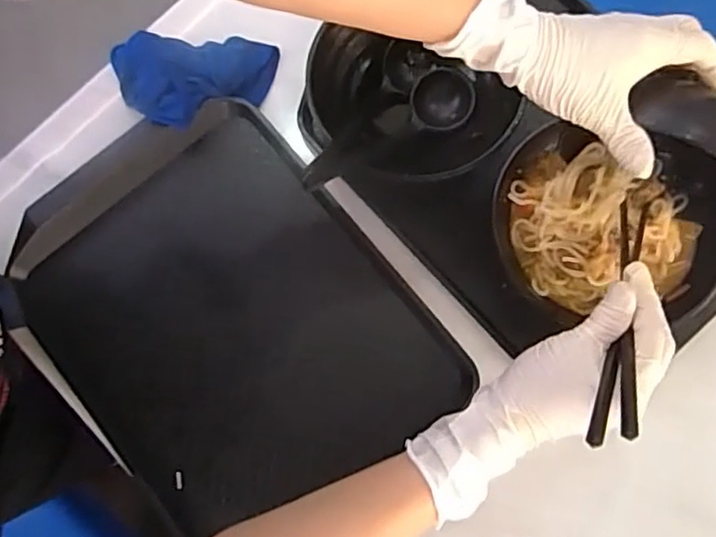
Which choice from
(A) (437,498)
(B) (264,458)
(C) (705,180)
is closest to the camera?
(A) (437,498)

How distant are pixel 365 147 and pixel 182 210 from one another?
19.9cm

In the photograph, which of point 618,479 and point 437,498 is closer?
point 437,498

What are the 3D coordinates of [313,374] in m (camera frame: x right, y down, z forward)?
(-0.043, 0.101, 0.585)

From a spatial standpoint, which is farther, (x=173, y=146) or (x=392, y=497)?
(x=173, y=146)

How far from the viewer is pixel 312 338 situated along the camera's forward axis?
0.592 metres

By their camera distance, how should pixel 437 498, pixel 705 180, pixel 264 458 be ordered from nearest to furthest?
pixel 437 498 → pixel 705 180 → pixel 264 458

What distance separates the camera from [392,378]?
1.875ft

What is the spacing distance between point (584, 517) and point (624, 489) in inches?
1.72

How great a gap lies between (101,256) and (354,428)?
0.297 m

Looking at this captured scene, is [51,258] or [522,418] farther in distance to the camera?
[51,258]

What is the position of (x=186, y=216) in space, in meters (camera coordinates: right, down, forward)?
(-0.171, -0.052, 0.615)

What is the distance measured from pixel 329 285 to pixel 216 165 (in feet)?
0.545

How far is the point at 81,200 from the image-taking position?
1.990 feet

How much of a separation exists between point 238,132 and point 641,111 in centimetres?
37.1

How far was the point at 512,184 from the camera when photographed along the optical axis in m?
0.542

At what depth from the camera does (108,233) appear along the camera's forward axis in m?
0.607

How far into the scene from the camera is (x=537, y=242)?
53.3 cm

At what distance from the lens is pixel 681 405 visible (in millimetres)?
555

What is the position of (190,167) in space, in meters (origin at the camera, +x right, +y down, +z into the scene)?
(-0.167, -0.100, 0.615)

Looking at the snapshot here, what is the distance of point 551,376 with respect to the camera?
0.368 m

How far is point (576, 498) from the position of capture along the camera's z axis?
0.551 metres

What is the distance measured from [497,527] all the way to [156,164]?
472 mm
